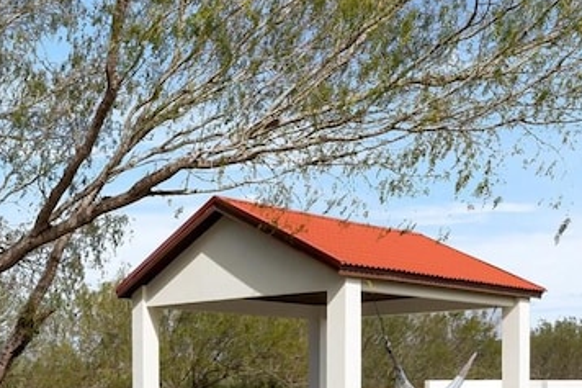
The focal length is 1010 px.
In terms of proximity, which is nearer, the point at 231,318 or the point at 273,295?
the point at 273,295

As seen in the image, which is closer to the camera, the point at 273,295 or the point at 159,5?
the point at 159,5

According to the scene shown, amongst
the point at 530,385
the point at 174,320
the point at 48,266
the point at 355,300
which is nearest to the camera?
the point at 48,266

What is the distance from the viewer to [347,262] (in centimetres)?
1396

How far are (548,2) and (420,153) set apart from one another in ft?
4.98

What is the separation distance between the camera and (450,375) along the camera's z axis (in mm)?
34380

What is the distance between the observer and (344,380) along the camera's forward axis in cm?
1388

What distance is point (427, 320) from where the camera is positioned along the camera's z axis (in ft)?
113

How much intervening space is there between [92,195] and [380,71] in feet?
8.85

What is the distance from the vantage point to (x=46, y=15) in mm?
9639

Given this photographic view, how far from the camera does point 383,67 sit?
7948 mm

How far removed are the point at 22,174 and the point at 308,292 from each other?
218 inches

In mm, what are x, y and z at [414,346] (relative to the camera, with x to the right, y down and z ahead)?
(4144, 5114, 33894)

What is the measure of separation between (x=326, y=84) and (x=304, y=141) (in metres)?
0.50

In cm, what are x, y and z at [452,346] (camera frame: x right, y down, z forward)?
(554, 524, 3476)

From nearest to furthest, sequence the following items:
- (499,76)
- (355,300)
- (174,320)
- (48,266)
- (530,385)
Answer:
(499,76) → (48,266) → (355,300) → (530,385) → (174,320)

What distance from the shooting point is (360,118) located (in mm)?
8091

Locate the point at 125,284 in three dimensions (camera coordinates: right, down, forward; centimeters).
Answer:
(-289, 156, 1738)

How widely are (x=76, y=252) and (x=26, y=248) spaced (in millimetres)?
2104

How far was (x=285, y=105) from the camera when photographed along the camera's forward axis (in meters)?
8.11

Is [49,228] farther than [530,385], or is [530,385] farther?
[530,385]

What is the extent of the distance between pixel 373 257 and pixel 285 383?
1251 centimetres

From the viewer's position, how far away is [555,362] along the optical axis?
40658mm
